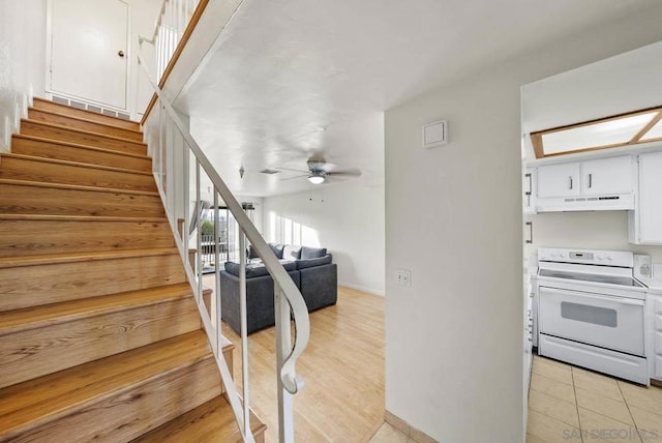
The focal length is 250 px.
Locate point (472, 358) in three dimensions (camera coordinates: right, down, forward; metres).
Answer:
(0.80, 0.77, 1.43)

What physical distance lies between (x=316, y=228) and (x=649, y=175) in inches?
217

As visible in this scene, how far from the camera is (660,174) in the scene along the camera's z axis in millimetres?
2316

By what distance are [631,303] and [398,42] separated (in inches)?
119

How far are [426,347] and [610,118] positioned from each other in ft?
6.35

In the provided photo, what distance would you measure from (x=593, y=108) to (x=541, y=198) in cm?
169

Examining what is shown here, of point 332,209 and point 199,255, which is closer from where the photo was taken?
point 199,255

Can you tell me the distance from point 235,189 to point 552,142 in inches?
235

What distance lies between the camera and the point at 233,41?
3.75 feet

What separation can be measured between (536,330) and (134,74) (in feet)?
20.6

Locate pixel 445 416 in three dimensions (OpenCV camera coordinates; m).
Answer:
(0.69, 1.18, 1.53)

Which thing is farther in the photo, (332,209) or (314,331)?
(332,209)

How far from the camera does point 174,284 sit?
153 cm

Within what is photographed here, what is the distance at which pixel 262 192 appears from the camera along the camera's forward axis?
278 inches

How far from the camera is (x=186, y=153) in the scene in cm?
150

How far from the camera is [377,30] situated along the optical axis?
1056 millimetres

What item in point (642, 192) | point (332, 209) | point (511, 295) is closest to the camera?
point (511, 295)

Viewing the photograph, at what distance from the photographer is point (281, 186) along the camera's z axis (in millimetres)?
5898

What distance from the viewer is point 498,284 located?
1341 millimetres

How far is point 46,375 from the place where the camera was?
974 mm

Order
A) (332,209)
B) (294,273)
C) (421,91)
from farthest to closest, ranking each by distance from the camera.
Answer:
(332,209), (294,273), (421,91)

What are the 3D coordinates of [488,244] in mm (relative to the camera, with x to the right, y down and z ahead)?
(856, 126, 1371)

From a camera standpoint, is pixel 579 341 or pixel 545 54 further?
pixel 579 341
